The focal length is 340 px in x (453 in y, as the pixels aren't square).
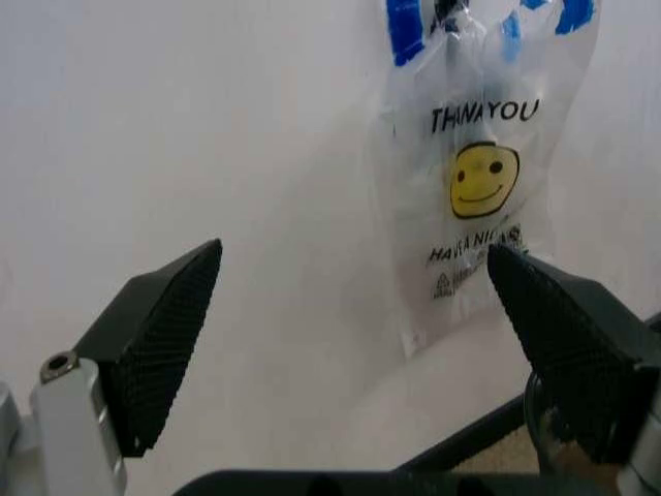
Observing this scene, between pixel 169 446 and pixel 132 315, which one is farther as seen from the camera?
pixel 169 446

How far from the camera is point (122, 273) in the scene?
0.429 meters

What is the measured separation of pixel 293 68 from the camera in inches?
17.25

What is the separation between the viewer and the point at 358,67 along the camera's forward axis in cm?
46.1

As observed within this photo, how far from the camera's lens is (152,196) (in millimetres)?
422

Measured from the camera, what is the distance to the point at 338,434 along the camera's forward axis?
1.846 feet

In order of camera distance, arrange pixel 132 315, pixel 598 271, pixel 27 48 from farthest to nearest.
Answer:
pixel 598 271 → pixel 27 48 → pixel 132 315

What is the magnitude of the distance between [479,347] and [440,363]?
82 mm

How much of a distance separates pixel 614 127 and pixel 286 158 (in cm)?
60.0

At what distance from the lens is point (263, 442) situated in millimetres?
529

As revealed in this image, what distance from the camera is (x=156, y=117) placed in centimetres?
40.7

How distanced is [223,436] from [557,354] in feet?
1.683

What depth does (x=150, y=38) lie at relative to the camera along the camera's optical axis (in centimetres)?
39.0

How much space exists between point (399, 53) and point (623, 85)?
44.2 cm

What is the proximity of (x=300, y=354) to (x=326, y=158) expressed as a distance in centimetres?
22.6

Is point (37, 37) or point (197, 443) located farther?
point (197, 443)

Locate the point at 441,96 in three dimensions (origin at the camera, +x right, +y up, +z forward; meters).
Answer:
(0.161, 0.161, 0.470)

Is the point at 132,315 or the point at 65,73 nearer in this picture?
the point at 132,315

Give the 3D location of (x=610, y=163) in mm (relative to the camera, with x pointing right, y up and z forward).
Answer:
(527, 119, 617)

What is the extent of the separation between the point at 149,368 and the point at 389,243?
443 mm

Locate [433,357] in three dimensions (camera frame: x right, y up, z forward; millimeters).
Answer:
(185, -140, 583)

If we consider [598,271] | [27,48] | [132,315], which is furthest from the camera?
[598,271]

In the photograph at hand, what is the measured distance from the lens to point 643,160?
640mm
